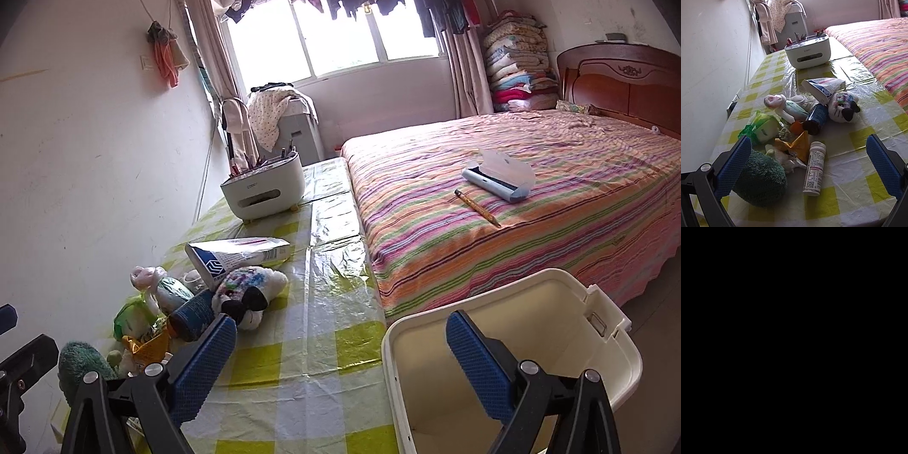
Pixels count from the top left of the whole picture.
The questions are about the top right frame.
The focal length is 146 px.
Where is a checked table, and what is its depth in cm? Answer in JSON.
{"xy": [854, 169], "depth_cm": 23.3}
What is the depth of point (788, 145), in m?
0.27
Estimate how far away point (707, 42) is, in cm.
68.1
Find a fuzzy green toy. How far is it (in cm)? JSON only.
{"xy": [760, 180], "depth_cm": 18.0}
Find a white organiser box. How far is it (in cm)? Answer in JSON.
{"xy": [808, 53], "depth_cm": 60.1}
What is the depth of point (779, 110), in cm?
33.1
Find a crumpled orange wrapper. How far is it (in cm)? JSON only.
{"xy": [798, 146], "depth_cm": 27.5}
